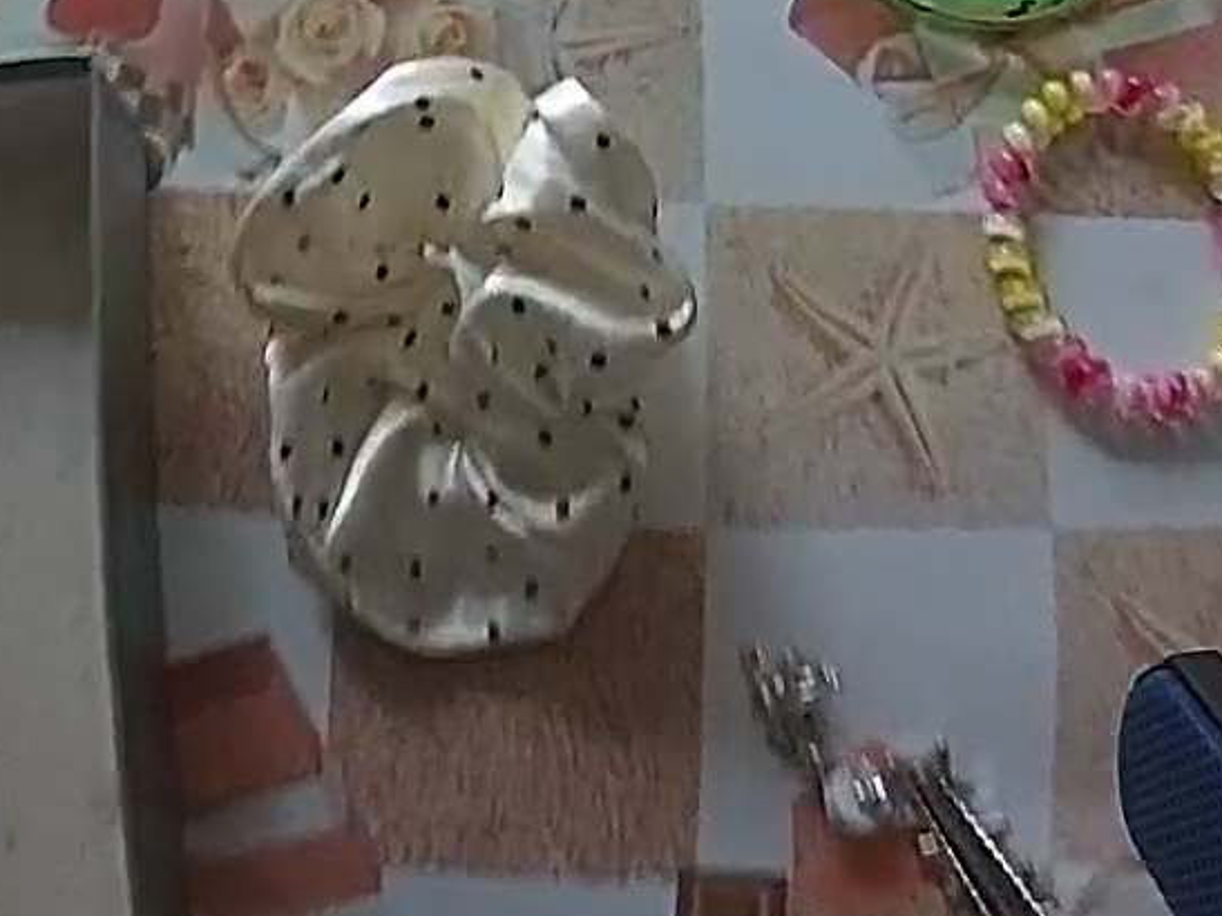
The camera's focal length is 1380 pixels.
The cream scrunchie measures 7.5 cm across.
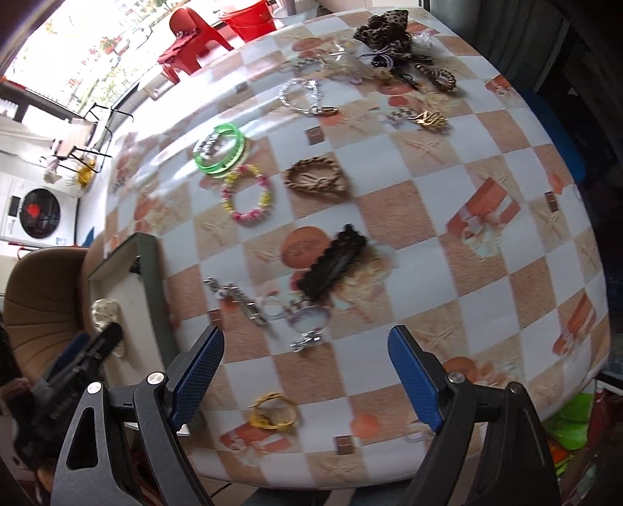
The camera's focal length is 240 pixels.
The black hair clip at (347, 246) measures 2.7 cm across.
